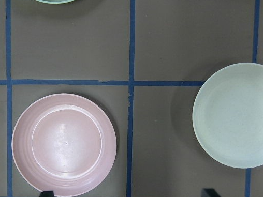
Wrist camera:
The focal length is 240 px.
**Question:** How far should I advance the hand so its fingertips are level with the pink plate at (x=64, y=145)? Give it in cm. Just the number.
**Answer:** 32.1

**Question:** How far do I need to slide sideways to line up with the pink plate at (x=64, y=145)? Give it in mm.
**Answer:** left: 102

